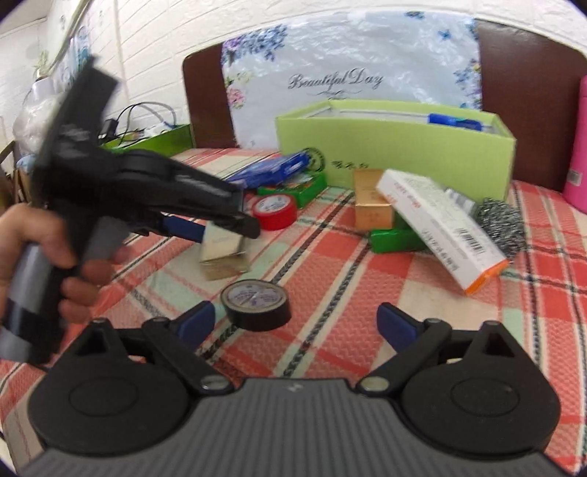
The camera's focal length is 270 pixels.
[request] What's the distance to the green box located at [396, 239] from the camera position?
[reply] About 21.4 cm
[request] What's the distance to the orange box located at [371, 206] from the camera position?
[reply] About 20.7 cm
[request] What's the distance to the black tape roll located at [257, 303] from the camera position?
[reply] About 16.2 cm
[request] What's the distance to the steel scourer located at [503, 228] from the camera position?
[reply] About 18.0 cm
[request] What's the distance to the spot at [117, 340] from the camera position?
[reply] About 6.7 cm
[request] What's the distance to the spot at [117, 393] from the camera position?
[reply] About 4.4 cm
